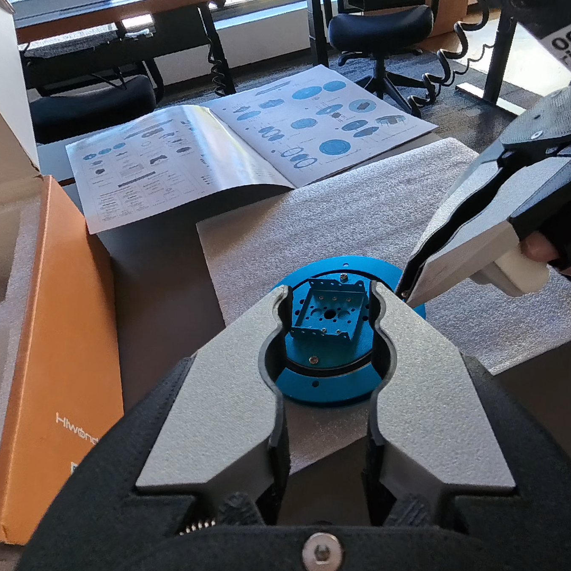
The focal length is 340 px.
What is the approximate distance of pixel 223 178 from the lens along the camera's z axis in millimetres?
375

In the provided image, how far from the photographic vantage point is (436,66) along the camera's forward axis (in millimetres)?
2491

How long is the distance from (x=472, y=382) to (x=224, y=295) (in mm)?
237

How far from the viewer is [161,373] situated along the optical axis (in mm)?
255

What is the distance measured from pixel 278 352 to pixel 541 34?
21.8 cm

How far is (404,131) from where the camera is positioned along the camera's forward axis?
437 millimetres

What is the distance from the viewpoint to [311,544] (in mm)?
48

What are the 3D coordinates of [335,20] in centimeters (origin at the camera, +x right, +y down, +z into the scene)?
(27.2, -130.1, 181.6)

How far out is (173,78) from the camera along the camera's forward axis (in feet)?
9.795

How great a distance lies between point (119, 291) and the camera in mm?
331

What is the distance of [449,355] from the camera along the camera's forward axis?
8.6cm

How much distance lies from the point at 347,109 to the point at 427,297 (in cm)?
41.5

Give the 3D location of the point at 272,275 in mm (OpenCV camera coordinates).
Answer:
(-8, -6, 298)

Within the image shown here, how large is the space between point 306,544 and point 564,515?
0.044 metres

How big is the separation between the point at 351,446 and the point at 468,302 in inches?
5.26

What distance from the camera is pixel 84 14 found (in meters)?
1.090

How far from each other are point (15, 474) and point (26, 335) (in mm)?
71

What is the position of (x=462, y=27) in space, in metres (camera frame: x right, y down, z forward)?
(1.048, -1.481, 2.008)
